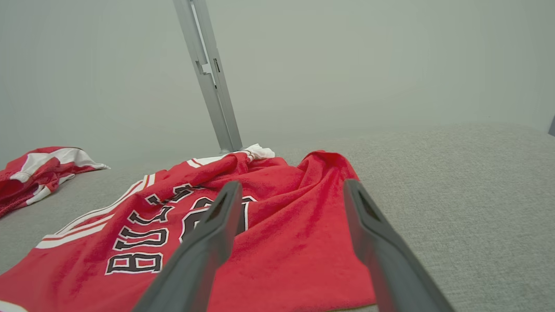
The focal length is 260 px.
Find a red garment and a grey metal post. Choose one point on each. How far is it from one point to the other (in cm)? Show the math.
Red garment: pixel (18, 186), depth ≈ 40.3 cm
Grey metal post: pixel (189, 0), depth ≈ 61.5 cm
Difference in the image plane ≈ 48.5 cm
Depth difference = 61.5 − 40.3 = 21.2 cm
Total distance = √(difference in the image plane² + depth difference²) = √(48.5² + 21.2²) = 52.9 cm
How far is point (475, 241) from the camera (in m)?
0.220
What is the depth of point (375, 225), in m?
0.082
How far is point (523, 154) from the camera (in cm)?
32.6
